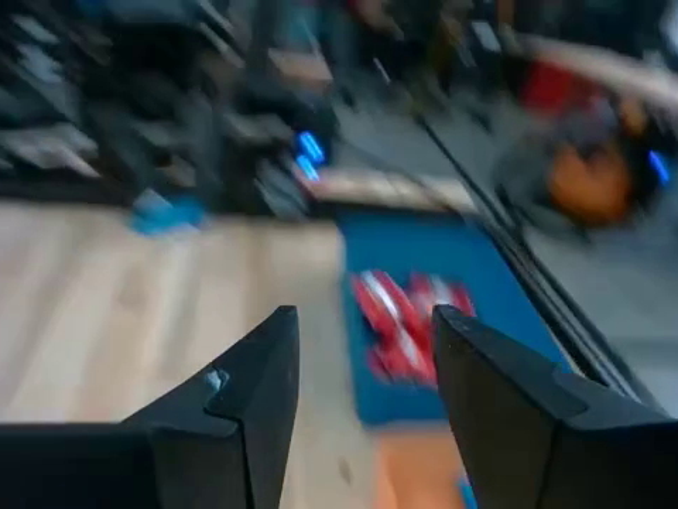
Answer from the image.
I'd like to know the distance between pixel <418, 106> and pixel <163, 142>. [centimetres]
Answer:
Close to 392 centimetres.
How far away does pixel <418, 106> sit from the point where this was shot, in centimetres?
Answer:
Roughly 417 centimetres.
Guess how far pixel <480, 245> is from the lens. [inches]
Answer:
The camera is 23 inches from pixel <480, 245>.
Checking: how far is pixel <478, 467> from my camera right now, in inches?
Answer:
It's about 3 inches away.
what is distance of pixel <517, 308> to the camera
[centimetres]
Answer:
48 centimetres, roughly.
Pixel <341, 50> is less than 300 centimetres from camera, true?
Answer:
No.
